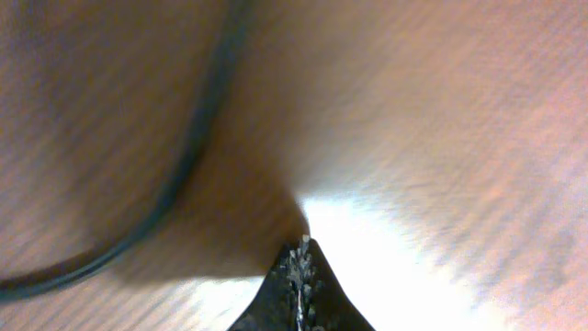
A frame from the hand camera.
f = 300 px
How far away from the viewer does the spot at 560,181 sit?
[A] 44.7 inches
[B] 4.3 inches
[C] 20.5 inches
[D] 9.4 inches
B
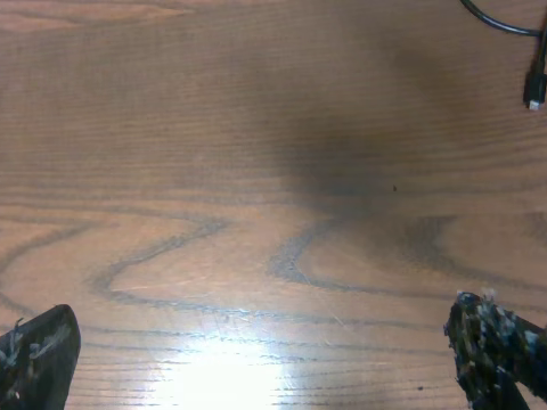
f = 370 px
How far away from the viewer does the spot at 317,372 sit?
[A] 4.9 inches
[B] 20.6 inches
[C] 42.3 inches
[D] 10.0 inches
D
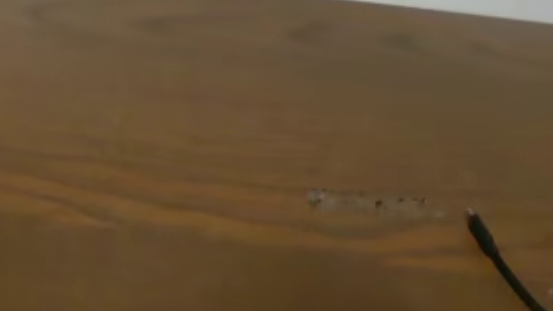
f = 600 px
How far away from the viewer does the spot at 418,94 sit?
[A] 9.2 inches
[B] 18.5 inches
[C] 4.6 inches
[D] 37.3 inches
B
